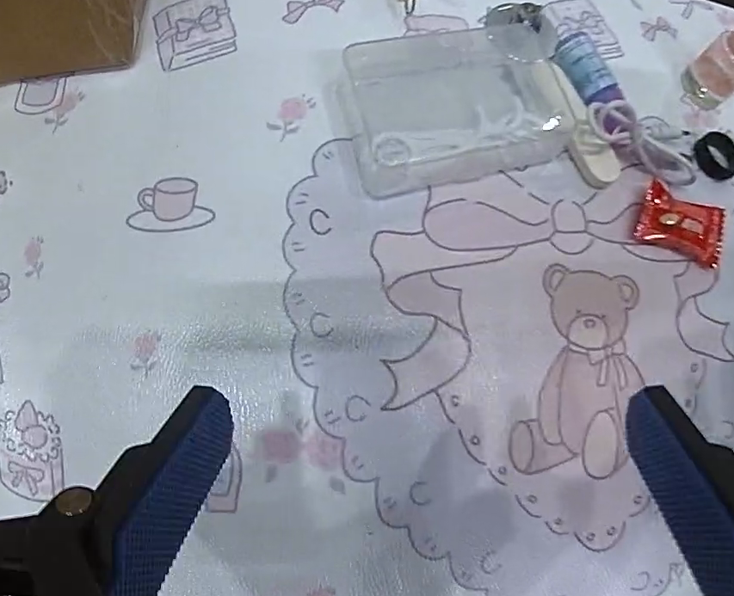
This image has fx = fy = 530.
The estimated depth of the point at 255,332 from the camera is 19 centimetres.
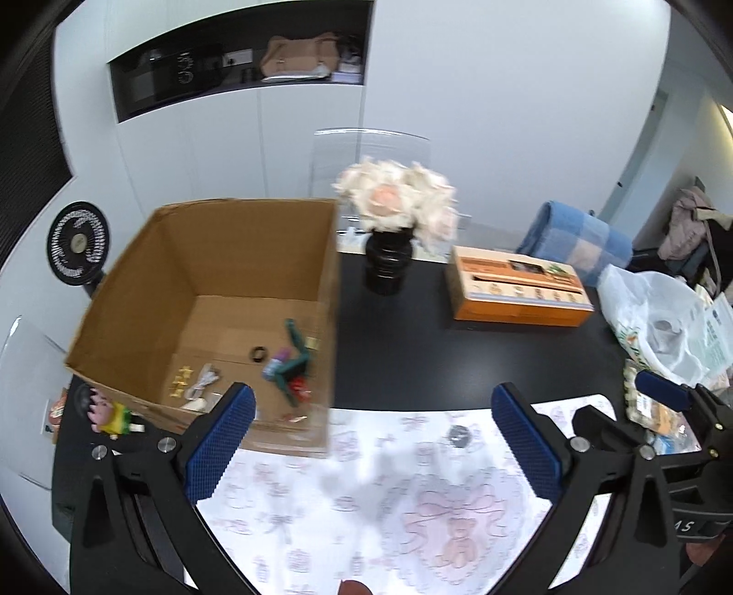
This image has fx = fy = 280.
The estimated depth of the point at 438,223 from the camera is 38 centimetres.
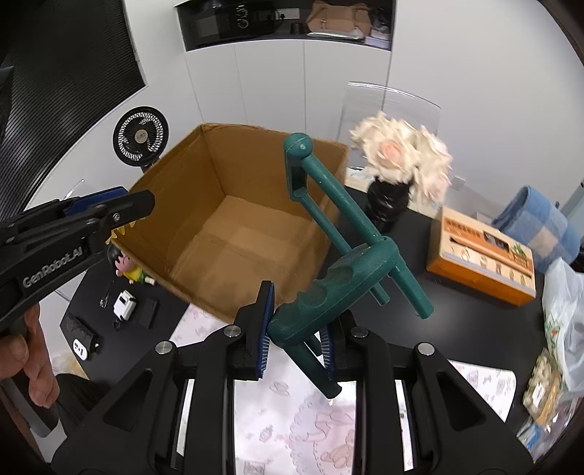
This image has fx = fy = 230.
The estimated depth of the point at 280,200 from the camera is 47 centimetres.
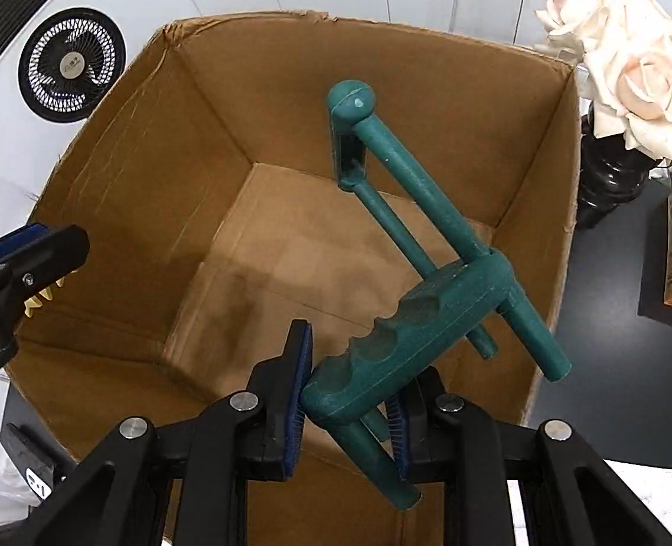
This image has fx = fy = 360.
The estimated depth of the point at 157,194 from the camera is 29 centimetres.
